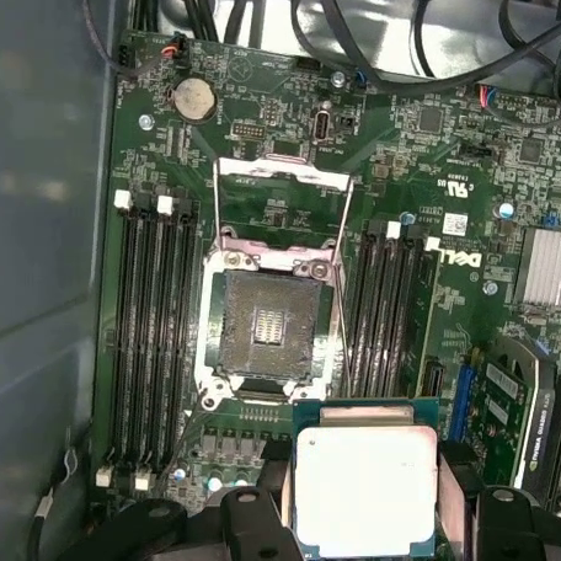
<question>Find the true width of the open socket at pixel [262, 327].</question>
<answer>About 7.4 centimetres</answer>
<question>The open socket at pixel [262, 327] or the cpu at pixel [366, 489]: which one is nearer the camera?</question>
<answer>The cpu</answer>
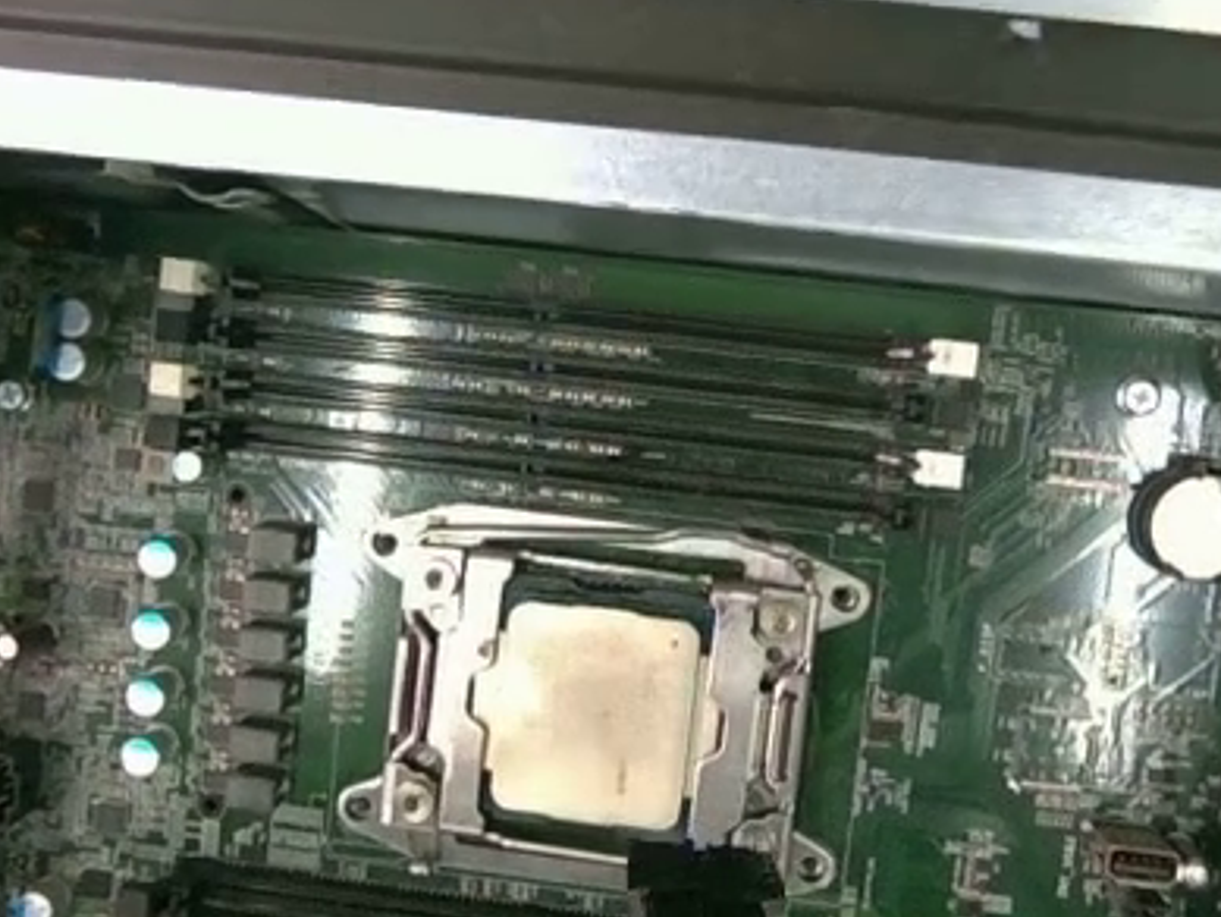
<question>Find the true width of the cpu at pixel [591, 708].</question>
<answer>About 4.3 centimetres</answer>
